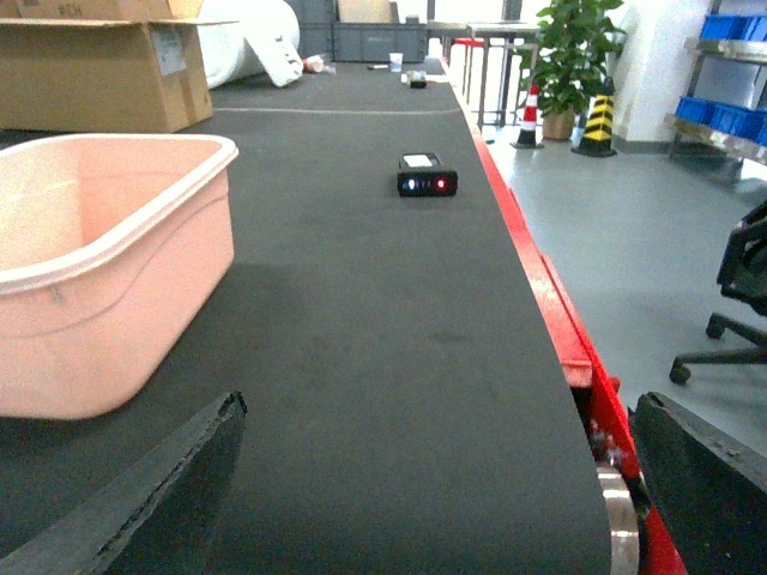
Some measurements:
Q: What's the distance between the gripper's fingertips and the box at (x=95, y=262)? (in m)
A: 0.27 metres
